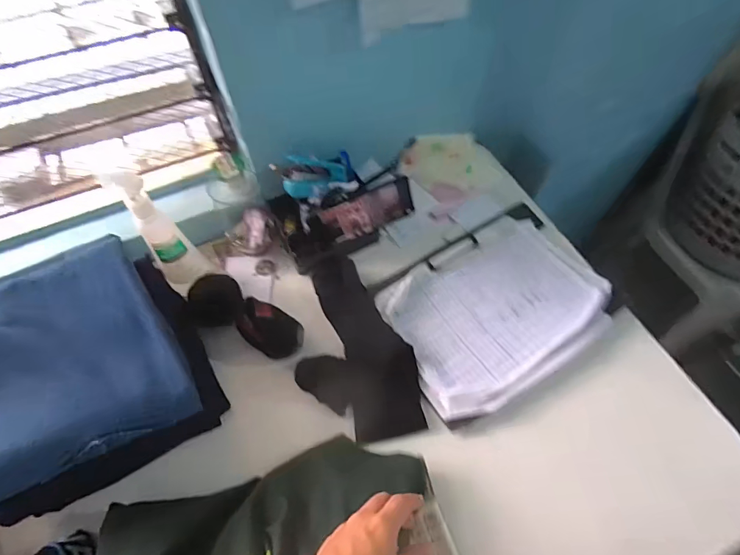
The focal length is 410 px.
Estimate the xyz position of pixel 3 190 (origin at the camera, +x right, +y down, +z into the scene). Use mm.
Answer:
(-549, -130, 620)

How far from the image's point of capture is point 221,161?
0.633m

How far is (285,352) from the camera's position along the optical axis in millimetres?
569

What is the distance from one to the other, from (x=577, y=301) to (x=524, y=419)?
19.2cm

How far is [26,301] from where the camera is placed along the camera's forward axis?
0.462m

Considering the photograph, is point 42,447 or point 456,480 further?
point 456,480

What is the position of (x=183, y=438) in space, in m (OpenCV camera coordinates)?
(-0.231, 0.199, 0.512)

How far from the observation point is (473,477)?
1.691 feet

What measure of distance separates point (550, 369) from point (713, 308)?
688 millimetres

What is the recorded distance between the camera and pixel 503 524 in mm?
494

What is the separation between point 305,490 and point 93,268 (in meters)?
0.354

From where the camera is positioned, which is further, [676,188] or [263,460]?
[676,188]

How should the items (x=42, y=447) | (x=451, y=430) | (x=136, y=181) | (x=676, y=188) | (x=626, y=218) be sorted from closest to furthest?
(x=42, y=447) → (x=136, y=181) → (x=451, y=430) → (x=676, y=188) → (x=626, y=218)

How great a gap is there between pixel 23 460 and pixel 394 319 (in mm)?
441

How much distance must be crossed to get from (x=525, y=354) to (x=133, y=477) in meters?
0.542

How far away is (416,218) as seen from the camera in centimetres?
70.7

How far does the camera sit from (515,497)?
504 millimetres

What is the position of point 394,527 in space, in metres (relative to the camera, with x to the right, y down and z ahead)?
(0.019, 0.195, 0.323)

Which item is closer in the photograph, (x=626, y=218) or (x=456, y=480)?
(x=456, y=480)

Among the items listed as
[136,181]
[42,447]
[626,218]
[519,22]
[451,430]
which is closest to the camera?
[42,447]

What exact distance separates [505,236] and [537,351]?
0.663 ft

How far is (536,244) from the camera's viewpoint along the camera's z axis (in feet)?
2.210

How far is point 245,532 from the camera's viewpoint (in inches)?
17.92
